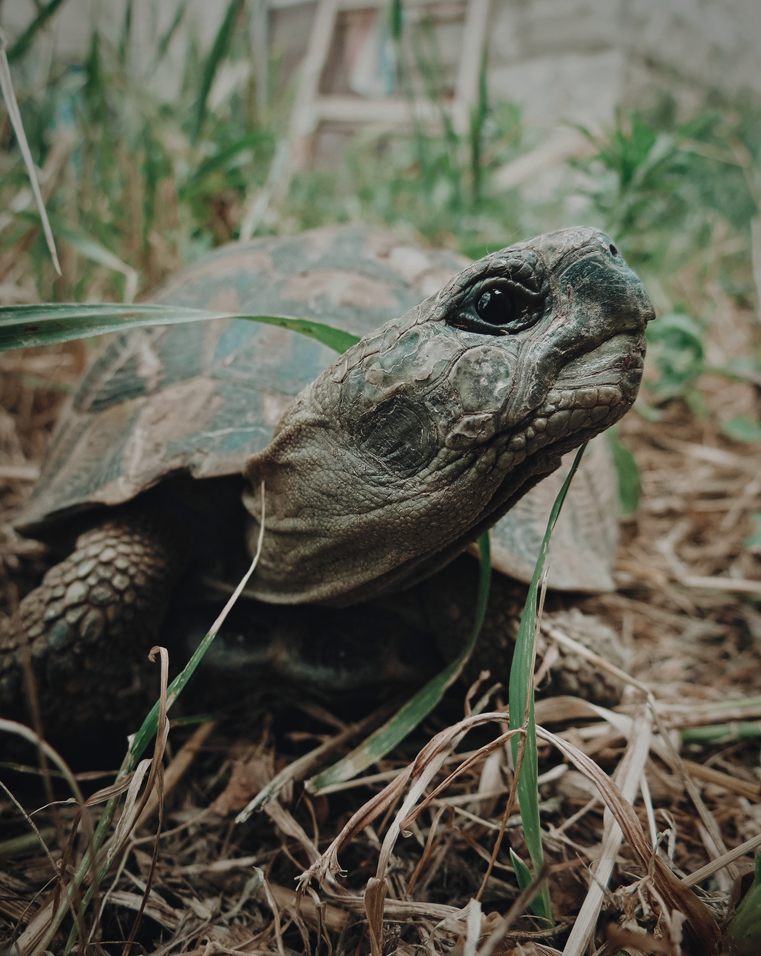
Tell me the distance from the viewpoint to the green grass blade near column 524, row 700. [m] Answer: 0.142 meters.
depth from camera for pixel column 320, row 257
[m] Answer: 0.228 meters.
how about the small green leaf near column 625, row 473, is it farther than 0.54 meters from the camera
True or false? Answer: False.
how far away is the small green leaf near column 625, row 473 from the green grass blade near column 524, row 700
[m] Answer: 0.151 meters.
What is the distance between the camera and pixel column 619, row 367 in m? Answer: 0.139 meters.
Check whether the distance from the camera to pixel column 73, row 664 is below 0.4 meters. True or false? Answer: True.
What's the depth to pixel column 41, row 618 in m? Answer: 0.182 meters.
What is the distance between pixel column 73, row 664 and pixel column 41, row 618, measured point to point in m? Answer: 0.012 meters.
